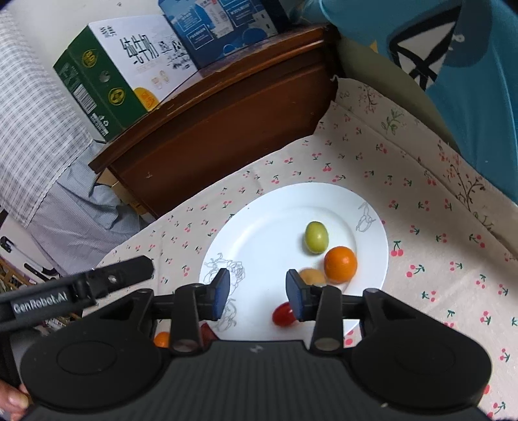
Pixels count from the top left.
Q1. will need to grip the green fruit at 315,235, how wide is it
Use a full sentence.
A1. Width-wise, the green fruit at 315,235 comes in at 0.024 m.

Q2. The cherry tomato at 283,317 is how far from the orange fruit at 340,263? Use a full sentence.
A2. The straight-line distance between the orange fruit at 340,263 and the cherry tomato at 283,317 is 0.066 m.

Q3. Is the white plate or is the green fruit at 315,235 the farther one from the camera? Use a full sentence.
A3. Of the white plate and the green fruit at 315,235, the one sitting further away is the white plate.

